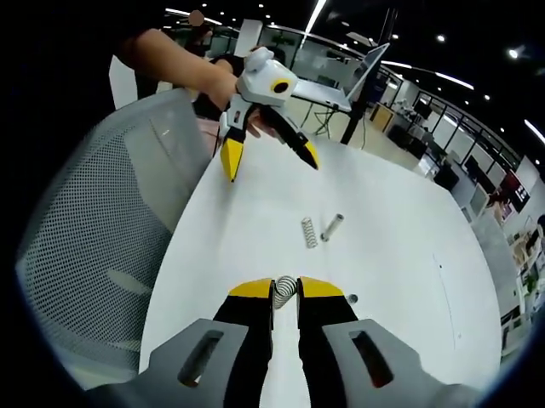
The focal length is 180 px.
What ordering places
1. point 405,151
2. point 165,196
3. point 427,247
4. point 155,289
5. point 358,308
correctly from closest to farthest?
1. point 155,289
2. point 358,308
3. point 165,196
4. point 427,247
5. point 405,151

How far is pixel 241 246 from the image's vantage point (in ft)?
0.81

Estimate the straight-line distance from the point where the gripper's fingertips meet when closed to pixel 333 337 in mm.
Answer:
79

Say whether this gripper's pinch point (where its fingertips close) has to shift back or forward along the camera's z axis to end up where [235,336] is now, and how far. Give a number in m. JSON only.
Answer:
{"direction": "back", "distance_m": 0.076}

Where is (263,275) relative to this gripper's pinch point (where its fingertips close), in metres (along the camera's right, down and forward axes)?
(-0.025, 0.039, 0.098)

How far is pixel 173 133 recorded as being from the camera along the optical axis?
0.26 metres

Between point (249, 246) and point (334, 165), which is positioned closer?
point (249, 246)

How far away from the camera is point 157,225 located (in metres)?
0.22

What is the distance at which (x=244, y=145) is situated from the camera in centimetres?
44.4

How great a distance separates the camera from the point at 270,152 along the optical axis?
0.45 meters

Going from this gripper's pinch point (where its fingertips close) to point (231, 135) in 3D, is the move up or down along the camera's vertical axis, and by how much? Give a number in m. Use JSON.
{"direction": "up", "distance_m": 0.139}

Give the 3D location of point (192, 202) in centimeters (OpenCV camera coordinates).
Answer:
(-14.5, 0.4, 27.6)

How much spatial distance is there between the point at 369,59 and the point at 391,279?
60.2 cm

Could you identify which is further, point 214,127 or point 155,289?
point 214,127

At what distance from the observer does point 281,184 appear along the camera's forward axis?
36.5cm

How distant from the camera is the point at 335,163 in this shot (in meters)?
0.50

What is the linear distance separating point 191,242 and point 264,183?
0.18 m

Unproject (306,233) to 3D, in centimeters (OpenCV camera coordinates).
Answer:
(4.5, 5.4, 29.0)

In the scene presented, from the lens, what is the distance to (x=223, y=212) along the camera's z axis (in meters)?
0.28

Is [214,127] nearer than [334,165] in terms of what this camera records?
No

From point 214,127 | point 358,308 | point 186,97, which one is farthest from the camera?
point 214,127

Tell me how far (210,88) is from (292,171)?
25.3cm

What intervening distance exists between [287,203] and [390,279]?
242 millimetres

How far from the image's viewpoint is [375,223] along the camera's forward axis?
1.167 ft

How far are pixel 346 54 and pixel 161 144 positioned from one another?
591.4 cm

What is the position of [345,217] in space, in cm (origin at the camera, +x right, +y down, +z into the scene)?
(13.2, 3.4, 34.5)

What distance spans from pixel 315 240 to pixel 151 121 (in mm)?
323
